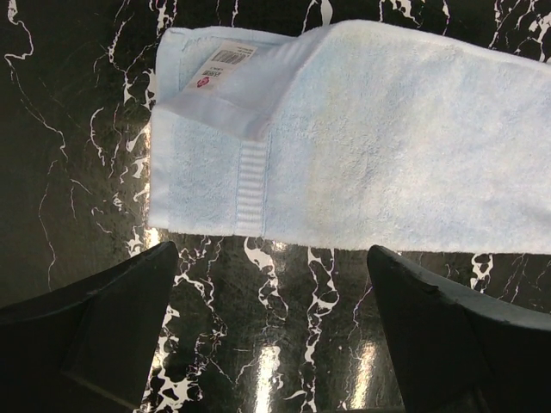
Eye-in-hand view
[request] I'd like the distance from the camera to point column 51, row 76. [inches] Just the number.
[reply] 8.6
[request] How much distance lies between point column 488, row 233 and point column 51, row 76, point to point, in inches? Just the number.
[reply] 14.4
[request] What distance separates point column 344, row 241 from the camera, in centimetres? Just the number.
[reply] 27.7
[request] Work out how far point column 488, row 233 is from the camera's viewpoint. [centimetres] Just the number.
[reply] 29.9
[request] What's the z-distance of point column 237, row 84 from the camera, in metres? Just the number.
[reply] 0.209
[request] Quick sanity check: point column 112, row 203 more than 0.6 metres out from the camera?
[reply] No.
